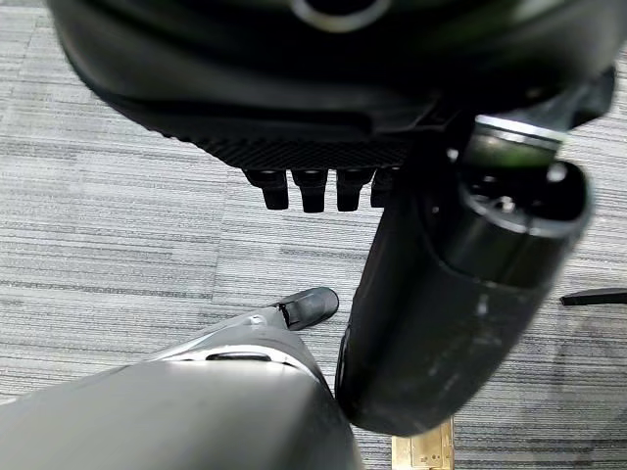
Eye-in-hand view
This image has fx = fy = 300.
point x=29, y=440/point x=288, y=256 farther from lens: Point x=288, y=256.
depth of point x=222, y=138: 0.07m.
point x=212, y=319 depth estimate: 0.57m.
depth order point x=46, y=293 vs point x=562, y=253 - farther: Point x=46, y=293.
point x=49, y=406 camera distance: 0.11m.
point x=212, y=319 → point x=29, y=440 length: 0.53m.
